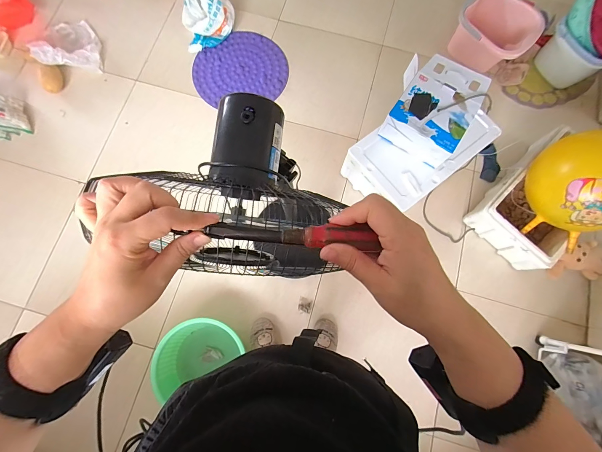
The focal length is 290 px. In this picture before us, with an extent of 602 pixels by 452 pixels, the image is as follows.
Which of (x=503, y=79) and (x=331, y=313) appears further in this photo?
(x=503, y=79)

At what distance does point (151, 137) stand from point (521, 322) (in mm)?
1969

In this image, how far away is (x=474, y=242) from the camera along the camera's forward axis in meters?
1.336

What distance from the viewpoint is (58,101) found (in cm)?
144.1

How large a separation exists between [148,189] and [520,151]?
1725 millimetres

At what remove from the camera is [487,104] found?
49.55 inches

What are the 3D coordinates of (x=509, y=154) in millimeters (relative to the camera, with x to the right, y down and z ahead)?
(1044, -360, 1435)

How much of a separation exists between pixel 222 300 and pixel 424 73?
49.66 inches

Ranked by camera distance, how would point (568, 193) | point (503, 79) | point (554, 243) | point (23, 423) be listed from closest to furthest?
point (23, 423)
point (568, 193)
point (554, 243)
point (503, 79)

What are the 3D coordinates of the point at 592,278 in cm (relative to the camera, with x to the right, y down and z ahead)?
(128.3, 23.0, 125.7)

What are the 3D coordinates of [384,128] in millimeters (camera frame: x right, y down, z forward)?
(335, -389, 1141)

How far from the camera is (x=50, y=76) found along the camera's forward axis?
1.412 meters

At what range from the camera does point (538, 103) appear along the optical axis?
1.505 meters

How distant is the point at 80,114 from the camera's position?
4.791 feet

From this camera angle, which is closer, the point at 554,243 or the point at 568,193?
the point at 568,193

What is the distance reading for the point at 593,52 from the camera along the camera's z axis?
1277mm

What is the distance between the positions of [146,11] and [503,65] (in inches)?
78.32

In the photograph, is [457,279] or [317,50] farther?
[317,50]

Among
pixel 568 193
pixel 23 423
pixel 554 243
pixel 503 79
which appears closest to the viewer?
pixel 23 423

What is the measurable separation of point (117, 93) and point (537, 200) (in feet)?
6.576

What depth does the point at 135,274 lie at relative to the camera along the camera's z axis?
0.214 m

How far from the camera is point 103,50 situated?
151.9 centimetres

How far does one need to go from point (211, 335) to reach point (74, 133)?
122.6cm
